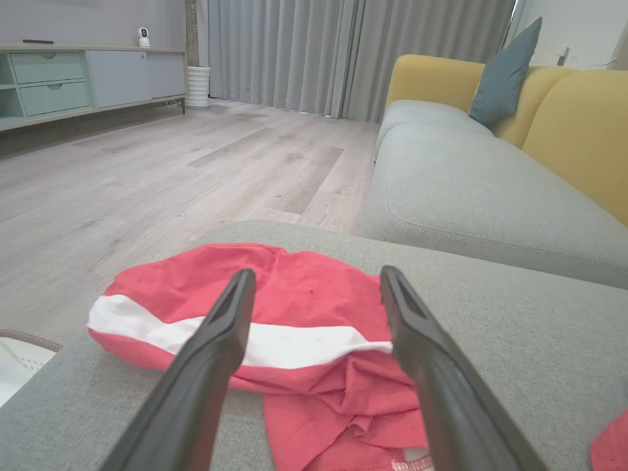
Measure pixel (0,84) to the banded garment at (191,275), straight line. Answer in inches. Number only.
76.1
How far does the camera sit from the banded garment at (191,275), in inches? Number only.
11.2
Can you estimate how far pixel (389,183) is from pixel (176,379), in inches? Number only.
29.3
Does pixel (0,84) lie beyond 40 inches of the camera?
yes
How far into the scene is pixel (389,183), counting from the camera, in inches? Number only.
30.1
